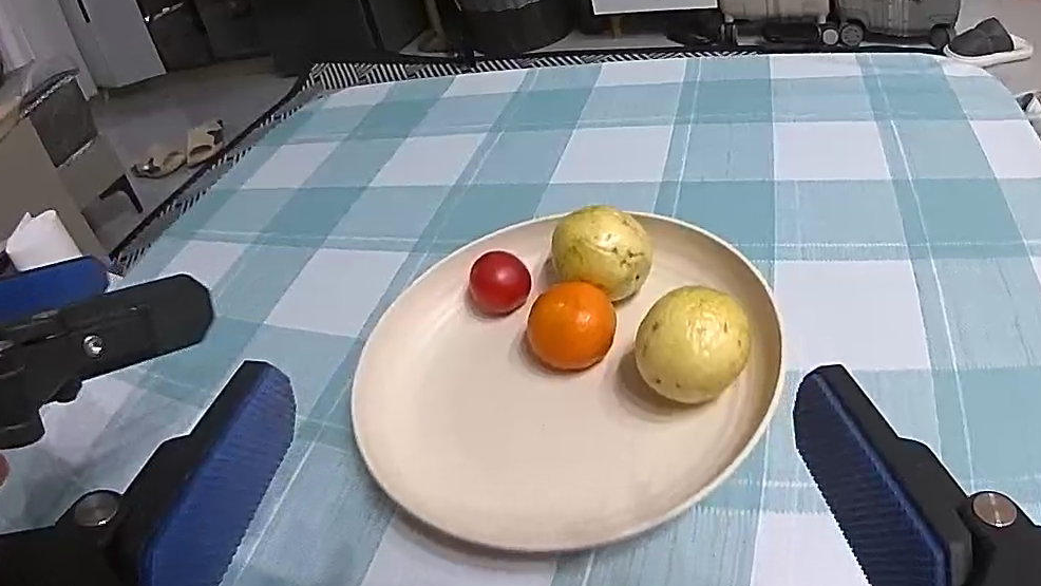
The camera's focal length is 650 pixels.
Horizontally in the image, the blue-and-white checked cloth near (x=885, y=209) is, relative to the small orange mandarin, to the right.
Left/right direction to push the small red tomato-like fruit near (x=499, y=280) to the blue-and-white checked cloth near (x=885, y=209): right.
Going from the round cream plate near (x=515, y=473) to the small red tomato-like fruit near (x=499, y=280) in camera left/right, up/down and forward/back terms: 1.2 cm left, 8.1 cm up and 7.9 cm forward.
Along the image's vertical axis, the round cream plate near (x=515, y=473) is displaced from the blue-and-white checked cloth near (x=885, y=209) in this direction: down.
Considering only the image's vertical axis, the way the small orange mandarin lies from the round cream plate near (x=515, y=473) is up.
